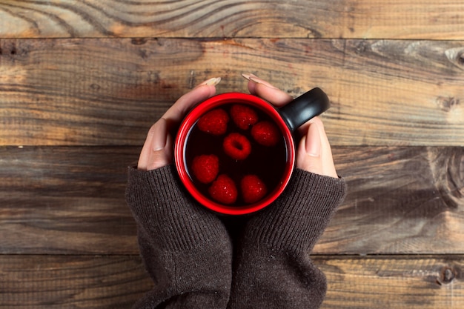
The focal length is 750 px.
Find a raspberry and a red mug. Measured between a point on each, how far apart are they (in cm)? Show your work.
Raspberry: at (214, 121), depth ≈ 54.9 cm
Red mug: at (241, 149), depth ≈ 54.9 cm
Gap across the image ≈ 2.8 cm
Depth gap = 54.9 - 54.9 = 0.0 cm
Total distance = sqrt(gap across the image^2 + depth gap^2) = sqrt(2.8^2 + 0.0^2) = 2.8 cm
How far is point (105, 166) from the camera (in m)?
0.64
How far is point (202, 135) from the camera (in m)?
0.56
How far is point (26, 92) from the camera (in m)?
0.64
